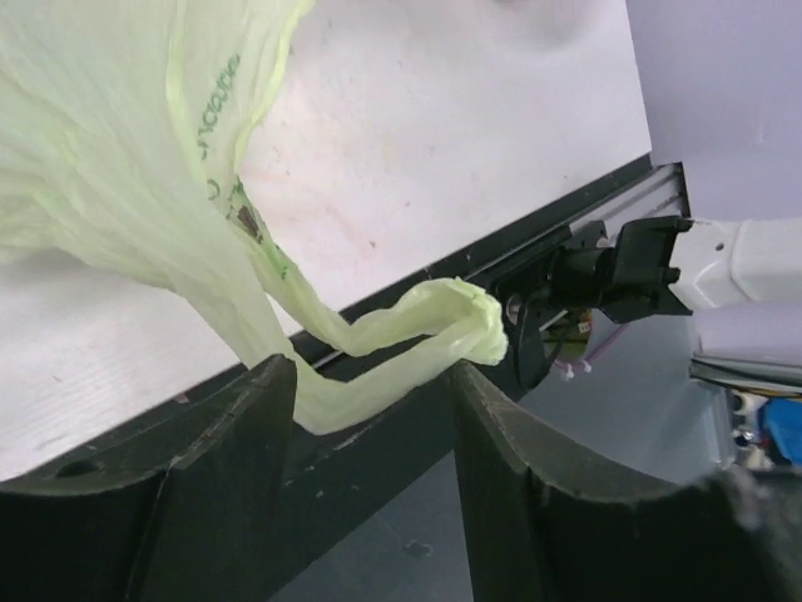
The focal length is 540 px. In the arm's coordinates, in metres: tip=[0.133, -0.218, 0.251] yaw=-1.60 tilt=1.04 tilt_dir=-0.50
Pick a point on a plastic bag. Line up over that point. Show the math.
Plastic bag: pixel (20, 141)
Where the gripper would land: (147, 330)
Error right in the picture ~ -0.073 m
Error up in the picture ~ 0.084 m
Picture right, in the arm's axes = (cos(yaw), sin(yaw)) = (cos(-1.60), sin(-1.60)) = (-0.029, -1.000)
Picture up, in the arm's axes = (-sin(yaw), cos(yaw)) = (1.000, -0.029)
Move = error right * picture right + error up * picture up = -0.073 * (-0.029, -1.000) + 0.084 * (1.000, -0.029) = (0.086, 0.071) m
New position = tip + move = (0.133, -0.218) + (0.086, 0.071) = (0.219, -0.147) m
Distance to move = sqrt(0.086**2 + 0.071**2) = 0.112 m
Already lined up (within 0.02 m)? 0.112 >= 0.02, so no
